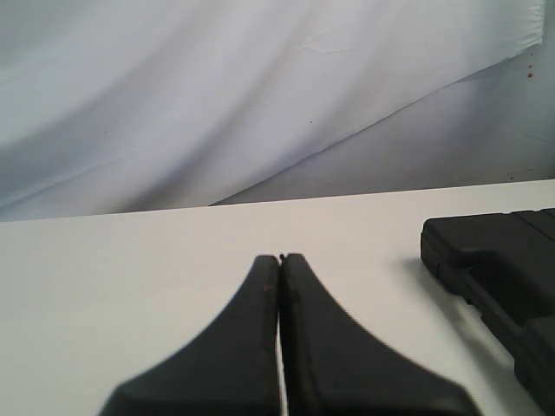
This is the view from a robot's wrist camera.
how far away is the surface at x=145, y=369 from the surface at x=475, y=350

about 0.298 metres

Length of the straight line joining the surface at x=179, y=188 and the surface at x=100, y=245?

about 0.347 metres

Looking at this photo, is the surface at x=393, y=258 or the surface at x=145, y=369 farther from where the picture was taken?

the surface at x=393, y=258

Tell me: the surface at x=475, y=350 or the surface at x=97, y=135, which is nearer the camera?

the surface at x=475, y=350

